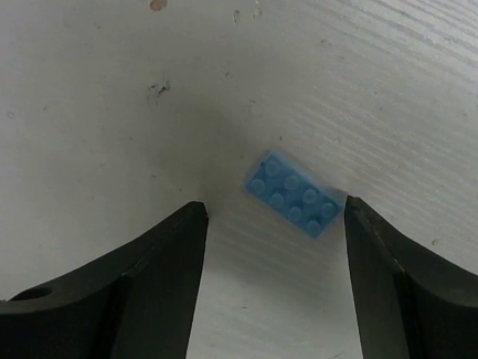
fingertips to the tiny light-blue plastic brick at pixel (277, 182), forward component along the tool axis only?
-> 0.7 centimetres
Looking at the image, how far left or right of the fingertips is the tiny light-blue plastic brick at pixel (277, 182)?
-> right by 0.1 centimetres
